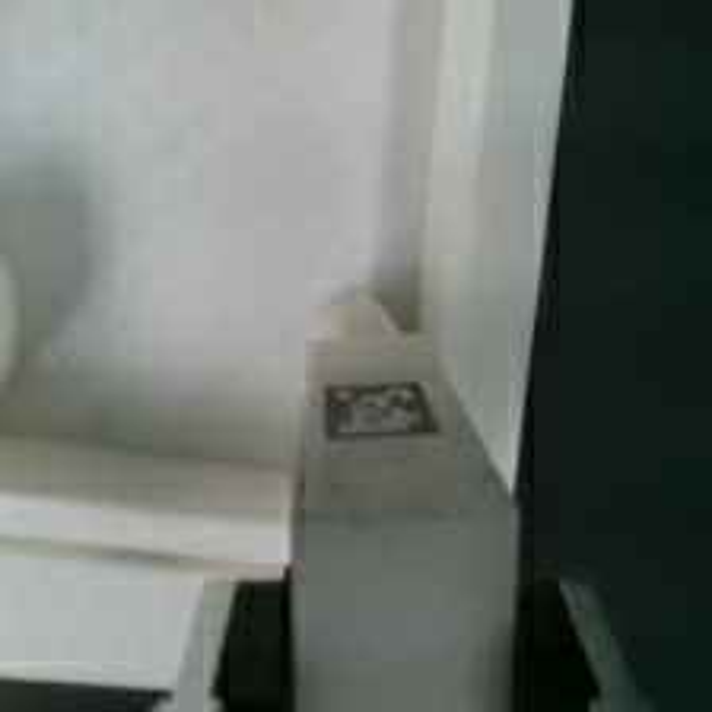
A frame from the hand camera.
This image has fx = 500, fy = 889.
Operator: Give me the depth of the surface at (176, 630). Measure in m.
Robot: Roughly 0.136 m.
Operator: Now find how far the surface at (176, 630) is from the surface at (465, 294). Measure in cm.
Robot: That's roughly 9.3 cm.
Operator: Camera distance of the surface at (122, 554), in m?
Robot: Its depth is about 0.132 m.
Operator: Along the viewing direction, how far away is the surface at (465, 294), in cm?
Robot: 13.6 cm.
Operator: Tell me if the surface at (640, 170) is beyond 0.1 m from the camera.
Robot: Yes
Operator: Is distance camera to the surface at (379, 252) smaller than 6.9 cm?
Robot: No
